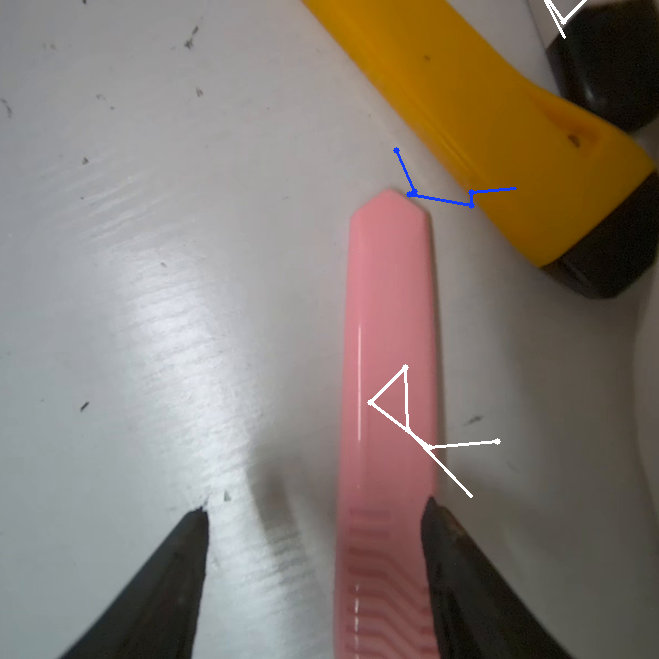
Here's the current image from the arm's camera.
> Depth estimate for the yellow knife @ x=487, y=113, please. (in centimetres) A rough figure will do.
10
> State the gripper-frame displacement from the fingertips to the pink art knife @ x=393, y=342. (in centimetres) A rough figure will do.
2 to the right / 3 up / 3 forward
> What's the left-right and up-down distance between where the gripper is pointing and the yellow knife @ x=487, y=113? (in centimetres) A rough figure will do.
5 to the right / 9 up
